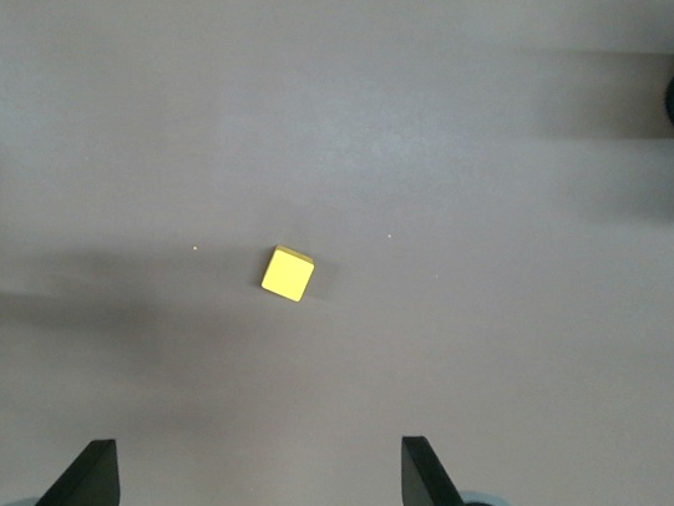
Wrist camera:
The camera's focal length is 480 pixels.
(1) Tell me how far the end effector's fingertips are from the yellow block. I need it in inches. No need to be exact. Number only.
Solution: 16
